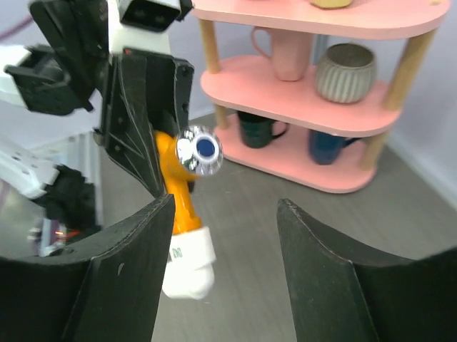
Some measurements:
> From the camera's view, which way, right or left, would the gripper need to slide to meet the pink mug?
right
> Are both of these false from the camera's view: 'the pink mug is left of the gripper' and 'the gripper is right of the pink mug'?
yes
